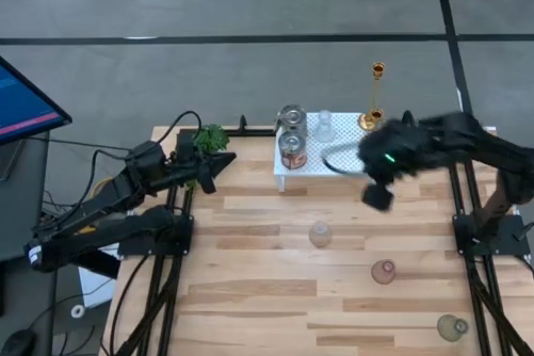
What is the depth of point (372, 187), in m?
0.65
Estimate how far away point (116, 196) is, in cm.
73.1
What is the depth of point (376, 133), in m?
0.56
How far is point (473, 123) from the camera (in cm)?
53.5
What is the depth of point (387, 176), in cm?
66.7
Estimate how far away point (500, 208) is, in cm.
77.8
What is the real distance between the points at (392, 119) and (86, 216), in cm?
69.0
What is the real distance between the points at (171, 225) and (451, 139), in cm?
74.3
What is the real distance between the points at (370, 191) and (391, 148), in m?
0.13
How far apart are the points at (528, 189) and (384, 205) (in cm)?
27.2
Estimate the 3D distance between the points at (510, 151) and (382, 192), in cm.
22.8
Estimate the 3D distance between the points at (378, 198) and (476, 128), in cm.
21.0
